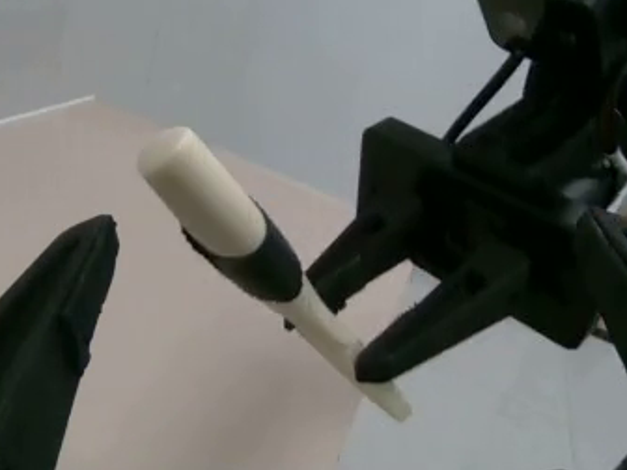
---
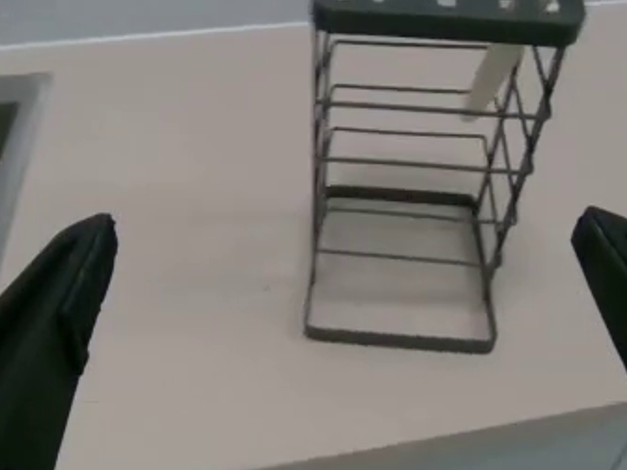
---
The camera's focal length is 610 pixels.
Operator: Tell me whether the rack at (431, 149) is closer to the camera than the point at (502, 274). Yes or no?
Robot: no
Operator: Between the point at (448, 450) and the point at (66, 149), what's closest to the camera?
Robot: point at (448, 450)
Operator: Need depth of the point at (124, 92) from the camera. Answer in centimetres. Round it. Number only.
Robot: 60
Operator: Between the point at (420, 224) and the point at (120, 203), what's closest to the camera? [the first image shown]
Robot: point at (420, 224)
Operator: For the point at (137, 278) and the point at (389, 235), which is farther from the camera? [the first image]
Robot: point at (137, 278)
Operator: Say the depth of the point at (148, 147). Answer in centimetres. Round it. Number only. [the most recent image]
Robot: 52
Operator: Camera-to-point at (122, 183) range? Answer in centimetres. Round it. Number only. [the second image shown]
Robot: 48
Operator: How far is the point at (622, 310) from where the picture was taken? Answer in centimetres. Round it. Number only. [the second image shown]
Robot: 11
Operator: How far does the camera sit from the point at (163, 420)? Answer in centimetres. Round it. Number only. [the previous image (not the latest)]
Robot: 49
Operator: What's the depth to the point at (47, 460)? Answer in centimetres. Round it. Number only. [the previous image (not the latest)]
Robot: 9
